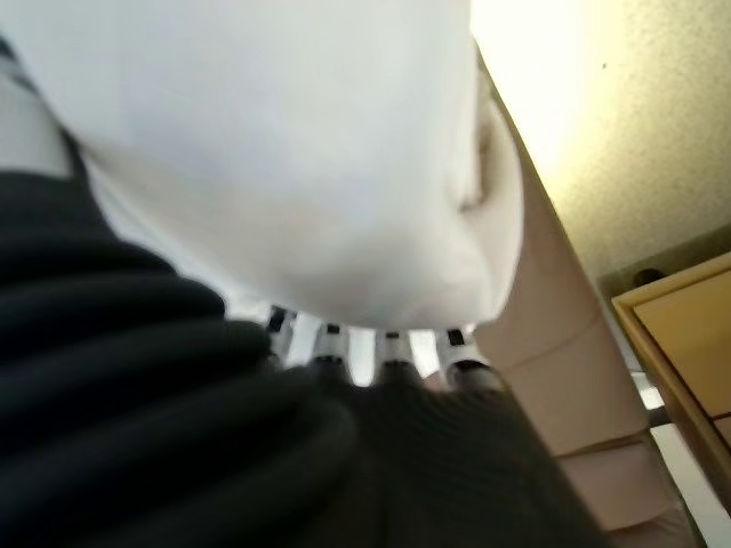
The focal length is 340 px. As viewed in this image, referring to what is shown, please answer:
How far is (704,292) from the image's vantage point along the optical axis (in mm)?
362

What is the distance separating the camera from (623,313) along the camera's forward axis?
0.398 m

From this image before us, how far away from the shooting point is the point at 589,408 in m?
0.289

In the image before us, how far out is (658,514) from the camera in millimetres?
383

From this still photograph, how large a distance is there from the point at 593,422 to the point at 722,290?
8.80 inches

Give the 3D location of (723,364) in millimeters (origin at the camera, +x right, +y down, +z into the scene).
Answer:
(378, 85, 318)

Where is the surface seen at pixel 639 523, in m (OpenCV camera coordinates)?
(0.359, 0.291, 0.388)

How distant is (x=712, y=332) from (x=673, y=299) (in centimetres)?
5.0

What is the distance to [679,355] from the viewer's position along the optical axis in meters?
0.344

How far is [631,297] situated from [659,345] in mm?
65

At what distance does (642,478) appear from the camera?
35.1 cm

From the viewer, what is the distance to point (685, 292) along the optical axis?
14.68 inches

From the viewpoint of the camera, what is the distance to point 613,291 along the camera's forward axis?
15.46 inches

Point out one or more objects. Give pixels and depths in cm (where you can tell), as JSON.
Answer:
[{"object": "sheet", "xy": [297, 172]}, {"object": "light wooden cabinet", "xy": [685, 331], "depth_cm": 35.3}]
